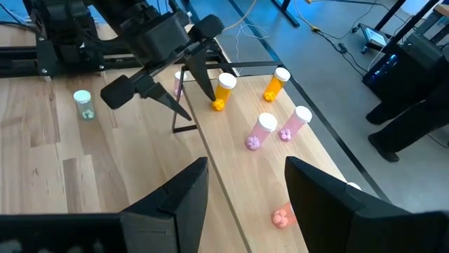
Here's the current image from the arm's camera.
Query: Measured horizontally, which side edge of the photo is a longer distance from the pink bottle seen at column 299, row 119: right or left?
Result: left
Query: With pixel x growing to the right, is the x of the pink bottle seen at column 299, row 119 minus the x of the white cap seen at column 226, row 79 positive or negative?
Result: positive
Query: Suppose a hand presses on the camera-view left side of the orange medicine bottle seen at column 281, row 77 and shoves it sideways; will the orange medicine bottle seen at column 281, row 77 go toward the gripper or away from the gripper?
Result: away from the gripper
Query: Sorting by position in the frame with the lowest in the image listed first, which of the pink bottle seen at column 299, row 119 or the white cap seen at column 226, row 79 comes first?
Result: the pink bottle
